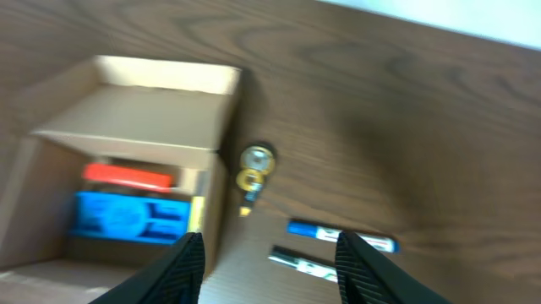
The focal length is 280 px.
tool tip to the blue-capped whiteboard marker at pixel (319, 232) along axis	197 mm.
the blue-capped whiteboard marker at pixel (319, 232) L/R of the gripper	Right.
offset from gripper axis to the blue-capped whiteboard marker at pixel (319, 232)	63 mm right and 163 mm down.
